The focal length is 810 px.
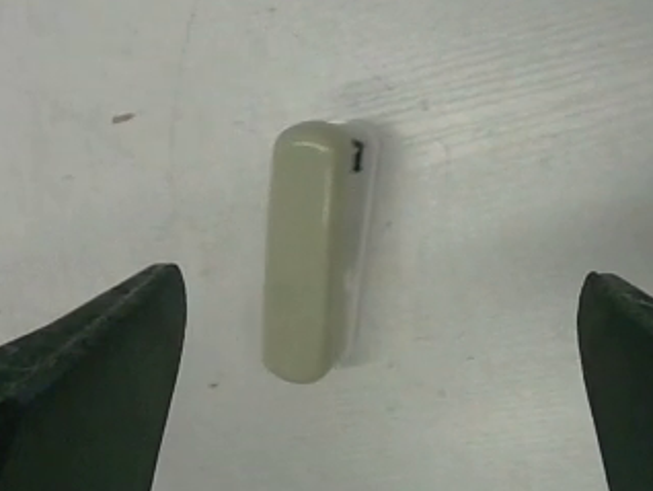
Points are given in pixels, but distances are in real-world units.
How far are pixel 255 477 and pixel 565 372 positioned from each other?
152mm

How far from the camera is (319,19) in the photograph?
13.57 inches

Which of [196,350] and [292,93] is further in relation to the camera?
[196,350]

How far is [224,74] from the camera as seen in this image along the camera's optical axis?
0.364 meters

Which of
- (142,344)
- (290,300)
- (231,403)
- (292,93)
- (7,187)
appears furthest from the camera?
(7,187)

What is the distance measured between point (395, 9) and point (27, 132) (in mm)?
195

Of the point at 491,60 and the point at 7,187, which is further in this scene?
the point at 7,187

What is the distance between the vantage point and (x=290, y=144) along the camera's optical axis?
302mm

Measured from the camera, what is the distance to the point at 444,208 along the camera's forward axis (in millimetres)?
335

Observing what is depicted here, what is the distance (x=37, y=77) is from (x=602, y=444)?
0.347 metres

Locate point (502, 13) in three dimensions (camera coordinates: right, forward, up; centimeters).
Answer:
(7.1, 31.6, 9.4)

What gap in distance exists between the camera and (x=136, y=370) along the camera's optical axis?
0.126 meters

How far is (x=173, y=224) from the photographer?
0.383m

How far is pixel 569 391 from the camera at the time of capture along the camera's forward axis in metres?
0.325

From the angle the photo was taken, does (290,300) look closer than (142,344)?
No

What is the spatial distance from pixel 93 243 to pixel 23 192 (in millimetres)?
47

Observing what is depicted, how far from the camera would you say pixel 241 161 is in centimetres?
36.6

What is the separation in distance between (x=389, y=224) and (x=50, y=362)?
0.832 feet

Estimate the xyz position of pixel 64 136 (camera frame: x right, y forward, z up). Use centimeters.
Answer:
(-12.6, 39.9, 5.3)

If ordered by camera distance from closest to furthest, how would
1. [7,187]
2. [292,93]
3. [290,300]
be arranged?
[290,300]
[292,93]
[7,187]

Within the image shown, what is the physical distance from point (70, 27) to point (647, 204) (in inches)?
10.86

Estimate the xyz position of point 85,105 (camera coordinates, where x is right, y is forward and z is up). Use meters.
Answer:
(-0.115, 0.393, 0.067)

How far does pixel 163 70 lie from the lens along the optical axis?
37.5 centimetres
